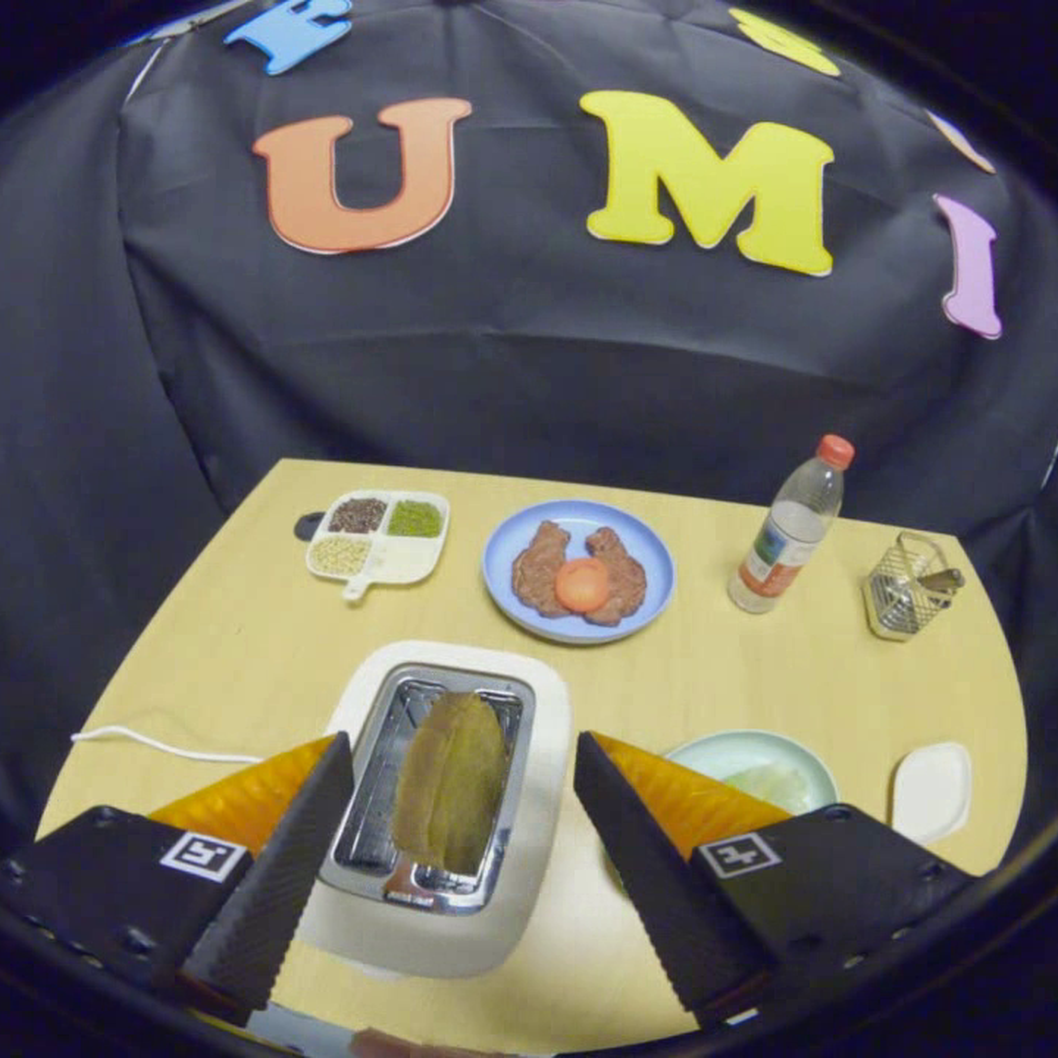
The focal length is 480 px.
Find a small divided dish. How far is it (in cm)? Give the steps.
Position in the image: (362, 553)
Opposite edges: (309, 545), (443, 545)
Size in pixels = 443 - 309 = 134 px
Real size ≈ 15.6 cm
Distance = focal length · real size / size in pixels = 480 · 15.6 / 134 = 55.9 cm
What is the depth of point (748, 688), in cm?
38.5
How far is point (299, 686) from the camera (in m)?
0.406
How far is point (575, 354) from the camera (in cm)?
62.6
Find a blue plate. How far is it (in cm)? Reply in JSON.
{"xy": [578, 516], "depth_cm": 56.8}
